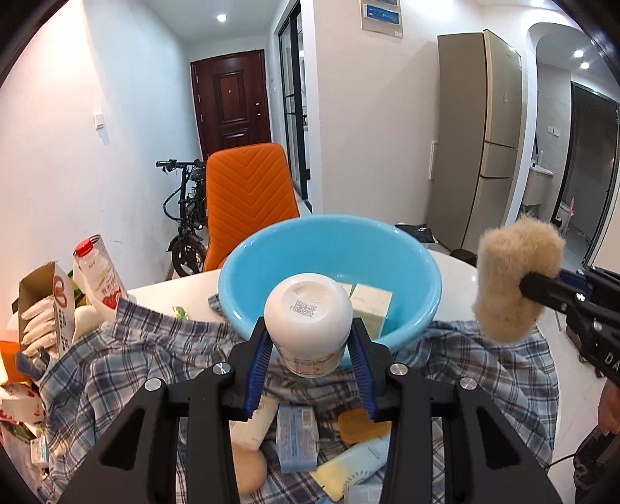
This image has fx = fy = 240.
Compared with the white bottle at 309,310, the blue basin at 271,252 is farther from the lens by 12.6 inches.
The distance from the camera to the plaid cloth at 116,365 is 9.9 inches.
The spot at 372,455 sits 7.6 inches from the camera.
